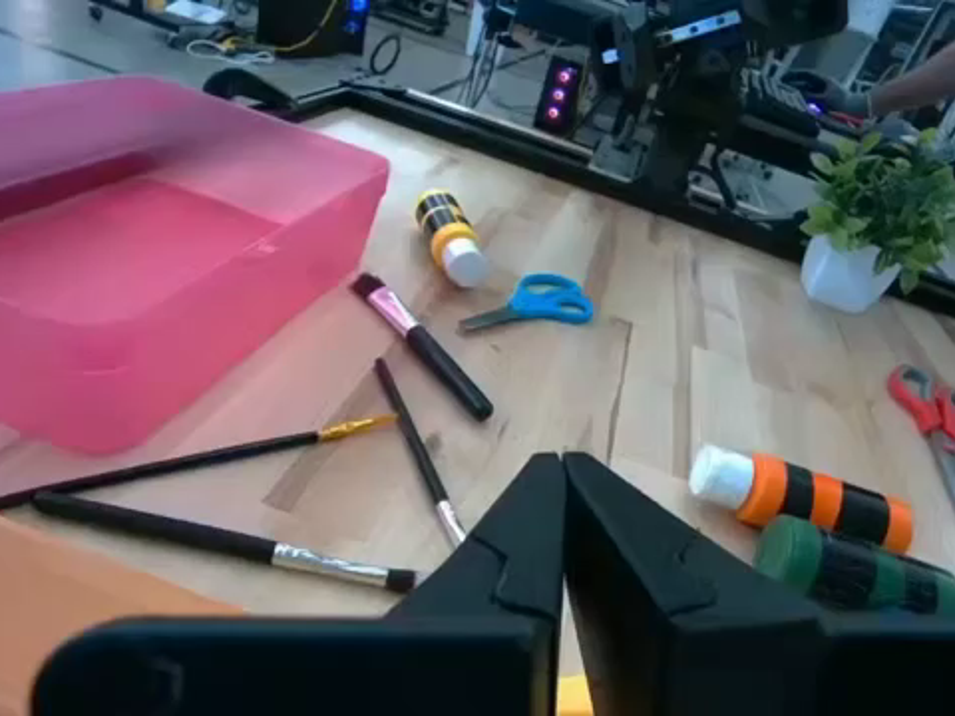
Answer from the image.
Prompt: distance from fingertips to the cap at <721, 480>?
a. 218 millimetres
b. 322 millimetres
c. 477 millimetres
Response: a.

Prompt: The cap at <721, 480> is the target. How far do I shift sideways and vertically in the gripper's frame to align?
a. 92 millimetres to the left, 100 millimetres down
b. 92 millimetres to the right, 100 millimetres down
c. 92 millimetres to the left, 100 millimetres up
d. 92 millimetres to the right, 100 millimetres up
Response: b.

